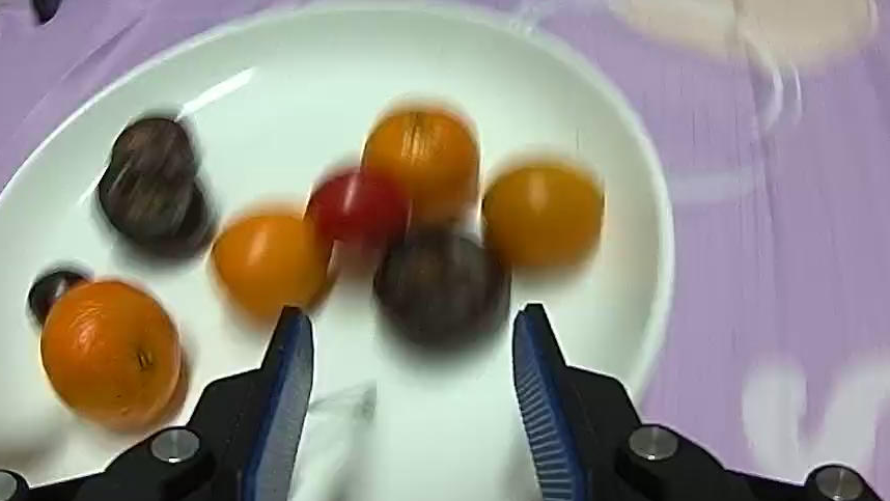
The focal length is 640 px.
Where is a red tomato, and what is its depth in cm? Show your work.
Position in the image: (354, 203)
Edges: (310, 199), (409, 215)
Apparent size = √((409 - 310)² + (215 - 199)²) = 100 px
Actual size ≈ 3.0 cm
Distance = focal length · actual size / apparent size = 640 · 3.0 / 100 = 19.2 cm
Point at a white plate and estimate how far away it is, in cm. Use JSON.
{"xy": [279, 96], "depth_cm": 28.5}
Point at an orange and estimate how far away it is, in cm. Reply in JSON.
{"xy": [112, 358], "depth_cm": 15.6}
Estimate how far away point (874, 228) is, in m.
0.192
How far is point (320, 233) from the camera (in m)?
0.192
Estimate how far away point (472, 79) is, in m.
0.263
